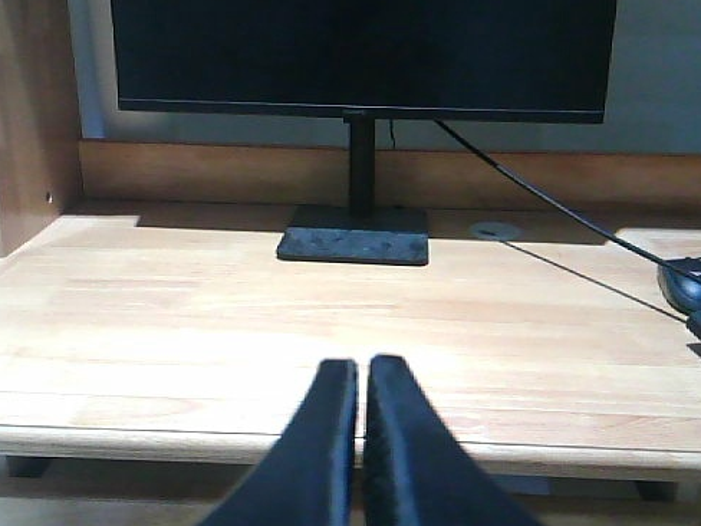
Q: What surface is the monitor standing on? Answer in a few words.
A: A light wooden desk
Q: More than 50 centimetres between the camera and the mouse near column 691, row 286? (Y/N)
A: Y.
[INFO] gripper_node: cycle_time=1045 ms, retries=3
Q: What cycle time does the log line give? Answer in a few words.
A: 1045 ms
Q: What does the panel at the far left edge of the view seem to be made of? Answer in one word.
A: Wood
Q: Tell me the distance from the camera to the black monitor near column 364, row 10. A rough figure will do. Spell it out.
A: Seventy-four centimetres.
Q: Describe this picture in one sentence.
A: A dark gripper points toward a mostly empty desk with a black monitor on a stand at the back, and a cable and a mouse at the right.
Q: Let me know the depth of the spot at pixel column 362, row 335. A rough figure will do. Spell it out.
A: Sixty-seven centimetres.
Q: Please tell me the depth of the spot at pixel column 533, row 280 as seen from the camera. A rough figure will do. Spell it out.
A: Seventy-five centimetres.
